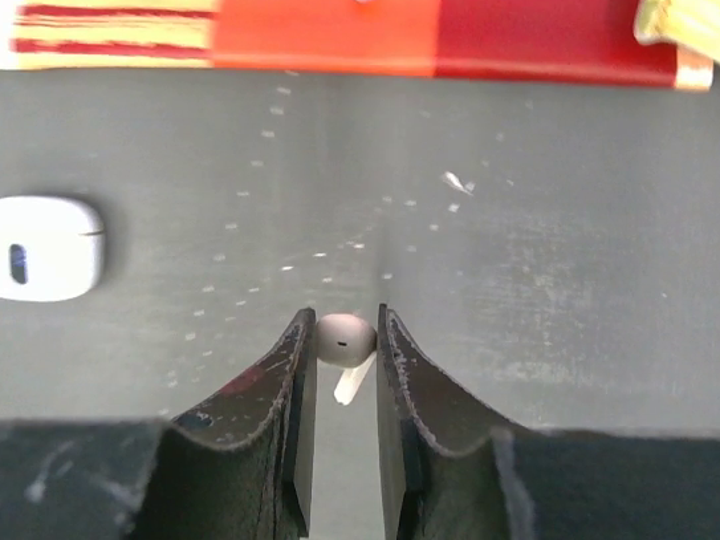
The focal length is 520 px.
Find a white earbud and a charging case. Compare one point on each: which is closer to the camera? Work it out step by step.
White earbud: at (346, 338), depth ≈ 14.3 cm
Charging case: at (35, 246), depth ≈ 21.6 cm
Depths: 14.3 < 21.6
Closer: white earbud
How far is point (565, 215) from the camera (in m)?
0.215
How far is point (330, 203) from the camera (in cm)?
22.5
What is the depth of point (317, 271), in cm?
22.8
